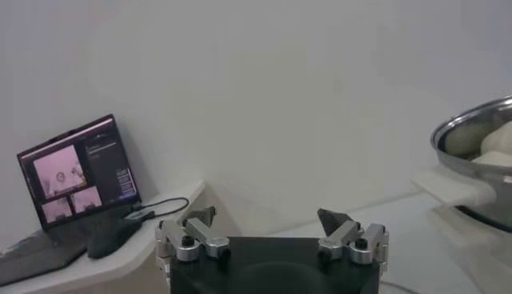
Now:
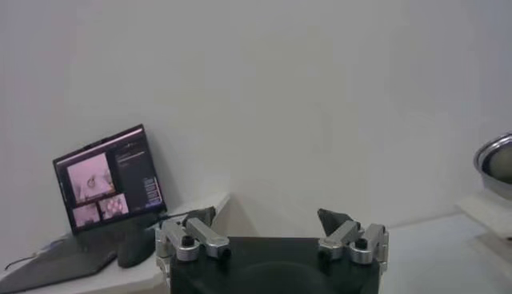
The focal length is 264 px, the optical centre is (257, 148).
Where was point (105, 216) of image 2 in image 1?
[77, 210]
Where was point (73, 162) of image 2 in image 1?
[39, 156]
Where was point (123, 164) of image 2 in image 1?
[94, 155]
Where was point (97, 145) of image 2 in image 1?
[64, 138]
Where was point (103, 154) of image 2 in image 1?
[71, 146]
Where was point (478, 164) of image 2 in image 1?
[434, 142]
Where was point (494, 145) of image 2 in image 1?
[449, 125]
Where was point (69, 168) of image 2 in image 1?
[35, 162]
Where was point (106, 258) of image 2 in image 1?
[77, 251]
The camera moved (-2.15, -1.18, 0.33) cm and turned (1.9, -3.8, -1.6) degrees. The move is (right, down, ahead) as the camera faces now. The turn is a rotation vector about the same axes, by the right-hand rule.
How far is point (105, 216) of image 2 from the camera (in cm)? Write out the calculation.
Match in image 1: (77, 210)
Lens distortion: small
Corrected for the turn = (77, 210) rotated by (-1.9, 3.8, 1.6) degrees = (99, 212)
Shift in x = 99 − 105 = -6 px, too small to triangulate
Estimated depth ≈ 78.8 cm
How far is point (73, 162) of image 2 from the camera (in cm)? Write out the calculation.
Match in image 1: (39, 156)
Lens distortion: small
Corrected for the turn = (39, 156) rotated by (-1.9, 3.8, 1.6) degrees = (66, 159)
Shift in x = 66 − 73 = -7 px, too small to triangulate
Estimated depth ≈ 80.8 cm
